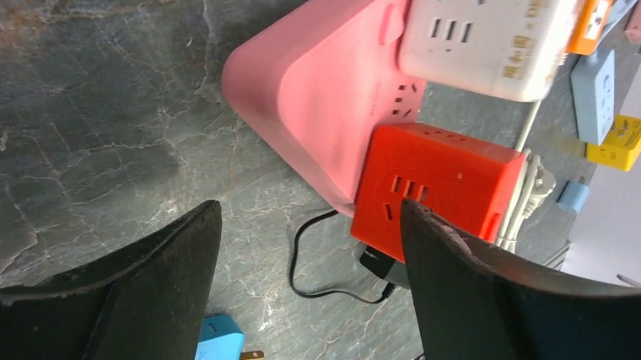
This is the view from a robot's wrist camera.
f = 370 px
If pixels are streamed from the bottom row upward, does the pale blue power strip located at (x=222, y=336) arrive after the white plug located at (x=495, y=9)?
Answer:
No.
Is the red cube socket inside a full-height crop that spans from the image's right edge to the gripper?
Answer:
Yes.
Which way should the gripper drift, left or right, to bump into the red cube socket?
Answer:
Right.
An arm moving in from the image's left side grabs the first object it reaches horizontally. Which is it, the white plug or the pale blue power strip?
Answer:
The pale blue power strip.
Suppose the picture is rotated 180 degrees. Which side of the gripper would the white plug then be on, right or left?
Answer:
Left.
Is the gripper's left side, from the camera's view, the side facing the pale blue power strip?
Answer:
Yes.
